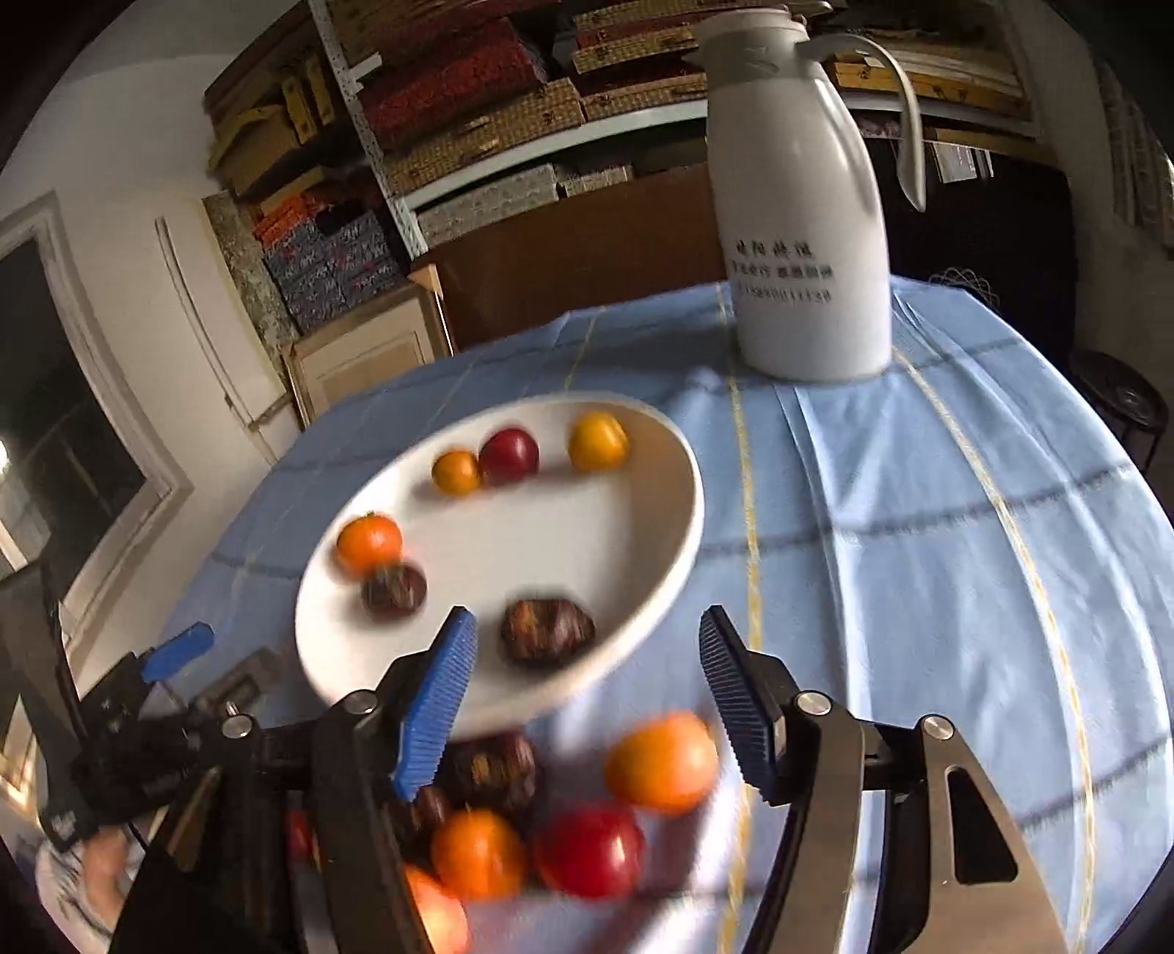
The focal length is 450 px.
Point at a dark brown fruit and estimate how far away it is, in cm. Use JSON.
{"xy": [540, 630], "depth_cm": 18.3}
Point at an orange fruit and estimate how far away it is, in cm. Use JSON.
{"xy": [662, 766], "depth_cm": 12.9}
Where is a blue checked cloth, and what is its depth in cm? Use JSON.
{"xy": [939, 534], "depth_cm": 18.1}
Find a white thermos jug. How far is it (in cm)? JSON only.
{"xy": [797, 200], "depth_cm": 22.7}
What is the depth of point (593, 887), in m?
0.105
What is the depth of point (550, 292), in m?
1.063
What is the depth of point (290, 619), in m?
0.288
